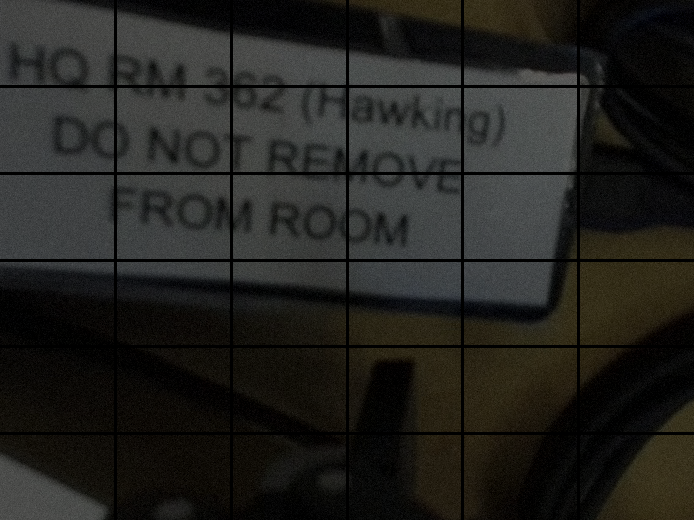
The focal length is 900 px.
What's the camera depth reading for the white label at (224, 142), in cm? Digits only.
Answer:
14.0
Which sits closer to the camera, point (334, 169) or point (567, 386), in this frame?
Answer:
point (334, 169)
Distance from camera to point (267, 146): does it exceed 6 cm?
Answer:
Yes.
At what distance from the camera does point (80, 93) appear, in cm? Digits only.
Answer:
13.6
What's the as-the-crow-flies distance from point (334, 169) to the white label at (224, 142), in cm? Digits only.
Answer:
1.7
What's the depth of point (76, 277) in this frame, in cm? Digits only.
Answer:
14.3
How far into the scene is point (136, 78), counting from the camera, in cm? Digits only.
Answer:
13.6
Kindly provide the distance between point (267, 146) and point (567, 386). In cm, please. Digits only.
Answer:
9.1
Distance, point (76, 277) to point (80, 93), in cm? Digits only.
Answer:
2.7
